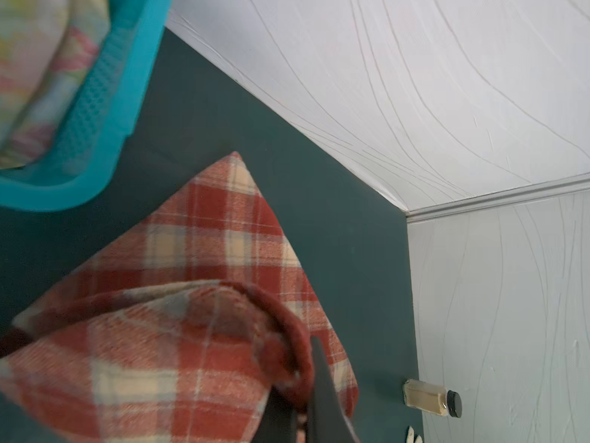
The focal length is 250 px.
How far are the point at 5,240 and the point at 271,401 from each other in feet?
0.851

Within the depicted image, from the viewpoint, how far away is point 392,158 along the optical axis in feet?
1.845

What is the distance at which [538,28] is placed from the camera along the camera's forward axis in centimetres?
29.1

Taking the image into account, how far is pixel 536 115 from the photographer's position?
40.7 cm

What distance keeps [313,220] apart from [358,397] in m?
0.308

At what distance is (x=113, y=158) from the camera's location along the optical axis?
0.170 meters

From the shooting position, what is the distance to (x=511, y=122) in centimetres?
42.8

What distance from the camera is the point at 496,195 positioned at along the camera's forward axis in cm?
64.5

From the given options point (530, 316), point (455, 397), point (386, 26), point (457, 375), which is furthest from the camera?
point (457, 375)

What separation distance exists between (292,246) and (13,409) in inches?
12.45

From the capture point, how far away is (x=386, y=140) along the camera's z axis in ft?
1.667

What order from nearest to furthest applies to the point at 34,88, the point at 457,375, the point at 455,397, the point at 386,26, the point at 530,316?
1. the point at 34,88
2. the point at 386,26
3. the point at 455,397
4. the point at 530,316
5. the point at 457,375

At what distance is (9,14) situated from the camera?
0.608 feet

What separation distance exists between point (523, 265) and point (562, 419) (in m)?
0.281

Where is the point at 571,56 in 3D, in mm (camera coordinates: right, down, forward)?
(360, -201, 315)

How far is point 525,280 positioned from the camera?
0.582 m

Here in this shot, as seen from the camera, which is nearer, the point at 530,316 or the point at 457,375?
the point at 530,316

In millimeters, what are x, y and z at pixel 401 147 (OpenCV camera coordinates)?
(224, -145, 523)

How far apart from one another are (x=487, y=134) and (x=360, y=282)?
357 millimetres

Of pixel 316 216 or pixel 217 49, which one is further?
pixel 316 216

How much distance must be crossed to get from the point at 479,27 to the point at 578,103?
0.232 meters

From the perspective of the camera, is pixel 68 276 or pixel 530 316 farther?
pixel 530 316

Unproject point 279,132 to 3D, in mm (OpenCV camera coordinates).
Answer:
(-26, -147, 444)
